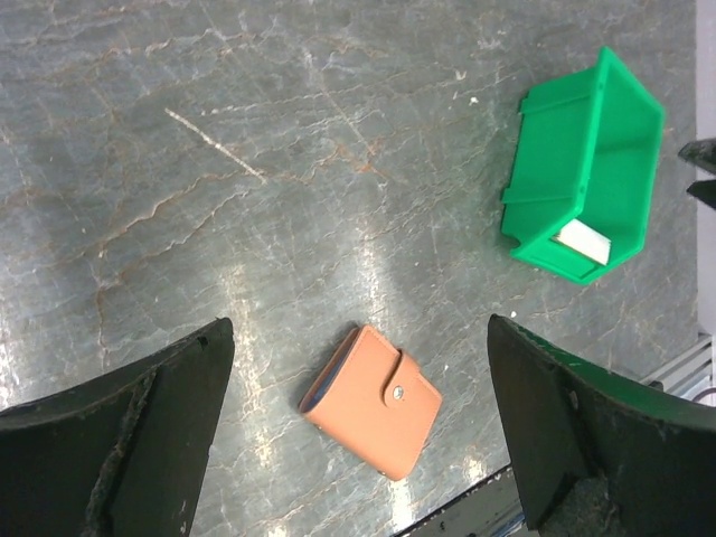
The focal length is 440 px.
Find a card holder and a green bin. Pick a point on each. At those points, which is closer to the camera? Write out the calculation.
Card holder: at (371, 399), depth ≈ 31.3 cm
Green bin: at (593, 123), depth ≈ 35.2 cm
Depths: 31.3 < 35.2
Closer: card holder
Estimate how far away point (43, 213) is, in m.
0.216
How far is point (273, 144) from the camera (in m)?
0.282
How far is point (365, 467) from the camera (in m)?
0.337
